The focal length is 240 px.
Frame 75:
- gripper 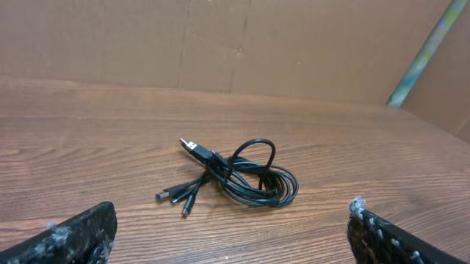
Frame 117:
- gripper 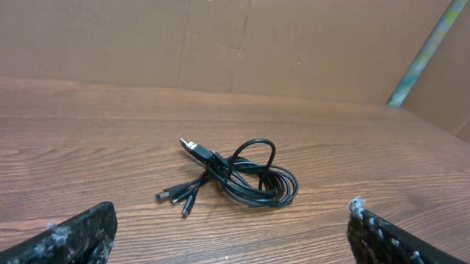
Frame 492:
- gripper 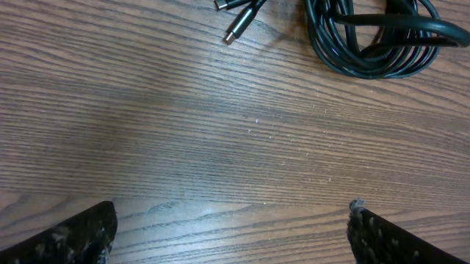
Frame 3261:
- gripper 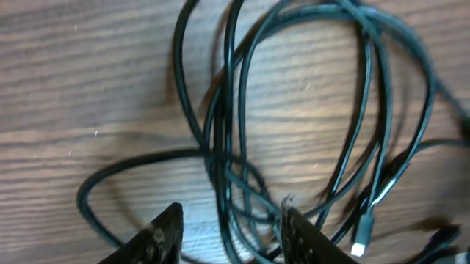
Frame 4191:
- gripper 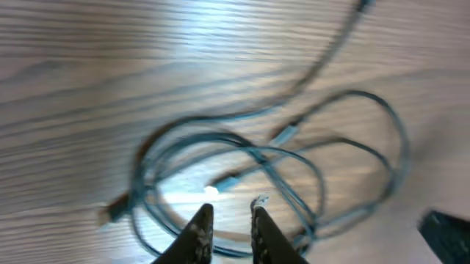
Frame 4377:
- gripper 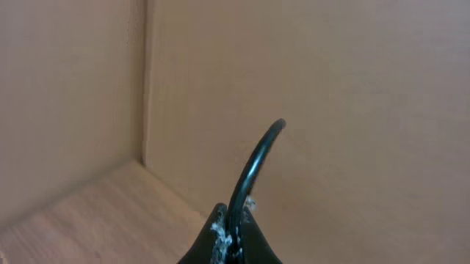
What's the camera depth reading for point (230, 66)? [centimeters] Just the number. 48.0
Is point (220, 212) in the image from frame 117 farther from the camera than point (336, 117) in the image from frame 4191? Yes
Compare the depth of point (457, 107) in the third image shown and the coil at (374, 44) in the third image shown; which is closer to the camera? coil at (374, 44) in the third image shown
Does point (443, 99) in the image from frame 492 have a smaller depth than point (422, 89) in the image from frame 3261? No
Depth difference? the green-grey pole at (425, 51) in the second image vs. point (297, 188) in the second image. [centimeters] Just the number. 50.8
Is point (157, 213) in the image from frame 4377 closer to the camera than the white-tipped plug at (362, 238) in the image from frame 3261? No
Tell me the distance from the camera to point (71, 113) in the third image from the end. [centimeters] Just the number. 13.8
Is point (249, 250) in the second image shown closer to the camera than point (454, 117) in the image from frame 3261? No
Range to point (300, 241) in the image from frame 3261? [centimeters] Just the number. 6.9
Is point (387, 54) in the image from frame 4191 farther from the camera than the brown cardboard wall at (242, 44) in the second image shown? No
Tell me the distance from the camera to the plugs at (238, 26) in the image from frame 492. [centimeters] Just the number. 17.4
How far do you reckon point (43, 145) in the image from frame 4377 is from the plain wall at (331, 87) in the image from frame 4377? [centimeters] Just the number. 62.3
